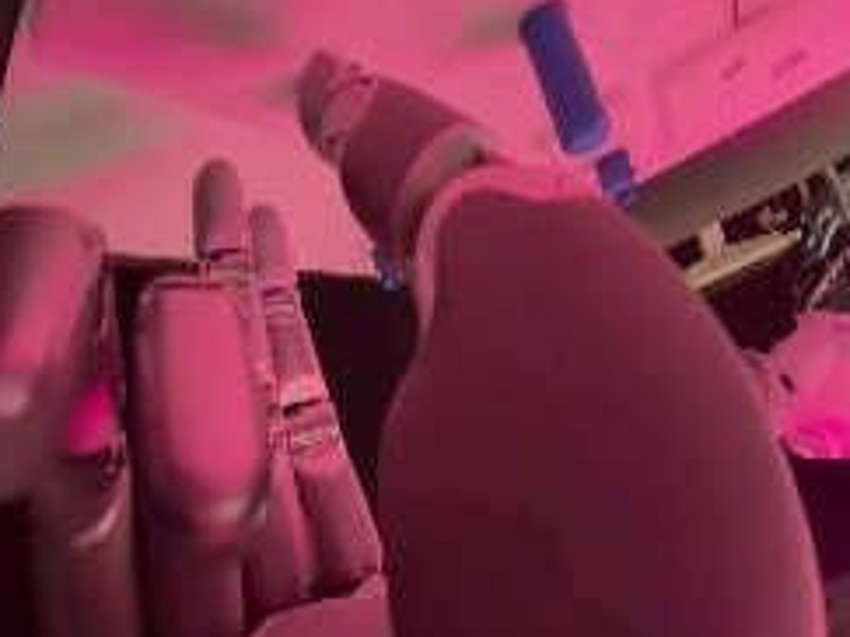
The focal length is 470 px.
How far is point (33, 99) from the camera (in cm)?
10.9
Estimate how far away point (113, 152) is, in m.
0.145
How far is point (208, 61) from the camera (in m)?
0.115
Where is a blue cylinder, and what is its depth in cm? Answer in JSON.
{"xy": [564, 82], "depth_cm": 12.3}
